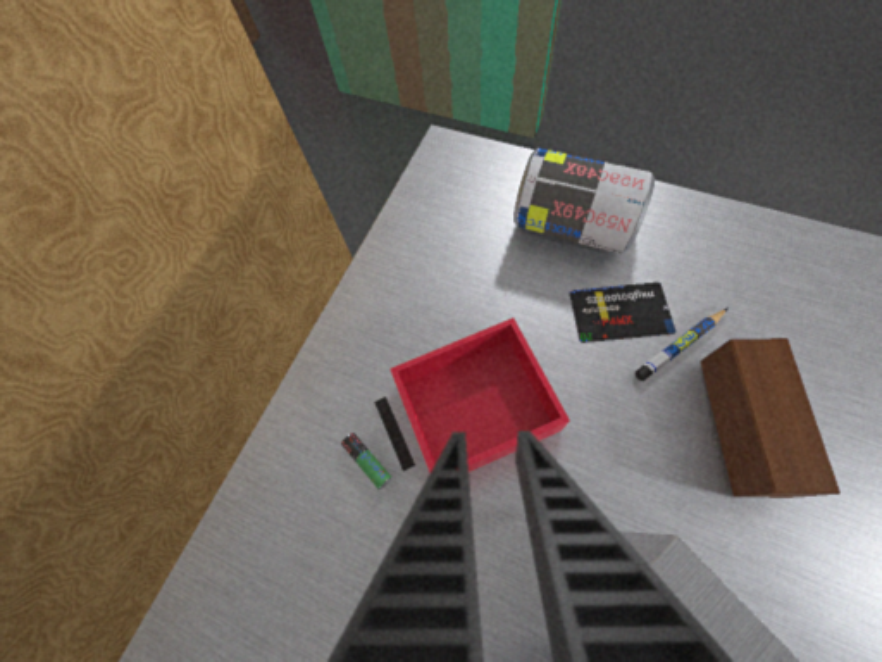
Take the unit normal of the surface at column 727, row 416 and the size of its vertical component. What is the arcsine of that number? 0°
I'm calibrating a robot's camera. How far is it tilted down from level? 66°
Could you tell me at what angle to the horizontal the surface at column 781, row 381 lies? 0°
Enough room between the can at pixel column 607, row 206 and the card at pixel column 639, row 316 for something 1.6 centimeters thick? Yes
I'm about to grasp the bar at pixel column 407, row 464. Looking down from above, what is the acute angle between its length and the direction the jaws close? 65°
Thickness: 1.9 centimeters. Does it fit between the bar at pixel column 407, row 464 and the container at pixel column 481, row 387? No
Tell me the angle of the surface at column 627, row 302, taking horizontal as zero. 0°
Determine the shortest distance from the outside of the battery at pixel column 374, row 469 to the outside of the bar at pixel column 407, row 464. 1.0 centimeters
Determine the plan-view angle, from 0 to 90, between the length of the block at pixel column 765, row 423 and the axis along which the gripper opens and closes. 89°
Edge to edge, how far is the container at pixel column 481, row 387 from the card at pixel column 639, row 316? 5.4 centimeters
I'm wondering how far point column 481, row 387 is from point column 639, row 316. 16.0 centimeters
